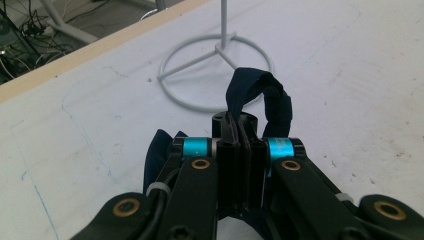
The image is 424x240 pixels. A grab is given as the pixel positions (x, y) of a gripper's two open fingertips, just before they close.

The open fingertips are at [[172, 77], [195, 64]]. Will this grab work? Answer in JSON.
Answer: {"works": false, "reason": "finger_hits_object"}

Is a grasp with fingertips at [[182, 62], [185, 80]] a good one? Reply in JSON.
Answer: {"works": true}

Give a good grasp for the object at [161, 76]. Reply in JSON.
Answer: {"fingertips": [[183, 62], [189, 78]]}

